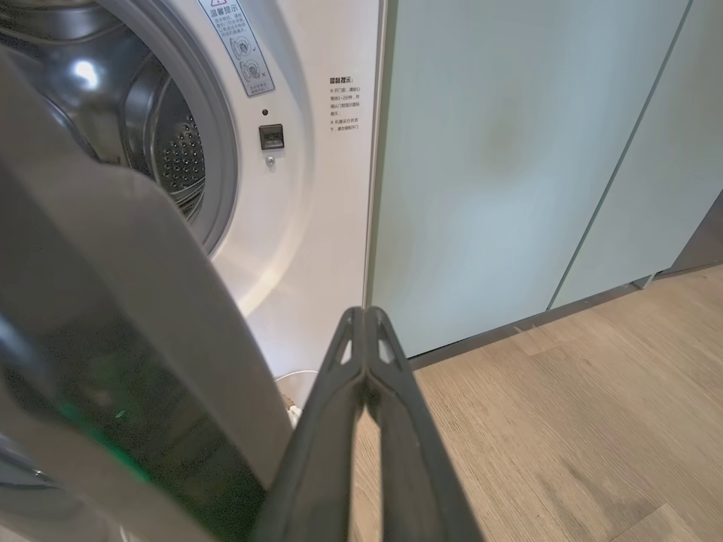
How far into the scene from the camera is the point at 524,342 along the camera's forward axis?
0.820 meters

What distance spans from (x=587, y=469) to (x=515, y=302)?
297 mm

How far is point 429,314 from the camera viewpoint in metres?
0.596

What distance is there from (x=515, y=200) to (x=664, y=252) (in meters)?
0.616

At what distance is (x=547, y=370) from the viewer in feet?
2.488

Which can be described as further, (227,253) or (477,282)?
(477,282)

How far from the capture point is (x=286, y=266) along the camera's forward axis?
0.417m

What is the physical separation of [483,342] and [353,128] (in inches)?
24.13

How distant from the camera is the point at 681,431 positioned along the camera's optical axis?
65.6 cm

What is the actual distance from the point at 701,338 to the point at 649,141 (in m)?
0.591

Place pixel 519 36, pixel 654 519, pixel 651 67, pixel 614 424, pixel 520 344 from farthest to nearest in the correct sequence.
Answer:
pixel 520 344, pixel 614 424, pixel 654 519, pixel 651 67, pixel 519 36

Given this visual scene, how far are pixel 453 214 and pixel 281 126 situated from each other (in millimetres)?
243

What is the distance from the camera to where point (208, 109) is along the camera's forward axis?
0.975 ft

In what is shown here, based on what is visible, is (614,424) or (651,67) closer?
(651,67)

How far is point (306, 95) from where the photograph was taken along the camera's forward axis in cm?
30.8

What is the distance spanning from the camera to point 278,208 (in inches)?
15.09

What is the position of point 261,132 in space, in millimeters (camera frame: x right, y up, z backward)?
(-90, 124, -328)

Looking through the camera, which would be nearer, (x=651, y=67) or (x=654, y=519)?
(x=651, y=67)

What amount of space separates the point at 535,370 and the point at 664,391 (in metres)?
0.260

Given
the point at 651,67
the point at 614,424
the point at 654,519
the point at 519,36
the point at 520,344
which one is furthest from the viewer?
the point at 520,344

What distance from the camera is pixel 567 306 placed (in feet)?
2.884

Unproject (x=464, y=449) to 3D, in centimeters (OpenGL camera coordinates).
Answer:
(17.3, -30.2, -62.3)

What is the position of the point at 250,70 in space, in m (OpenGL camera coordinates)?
(-0.090, 0.163, -0.293)
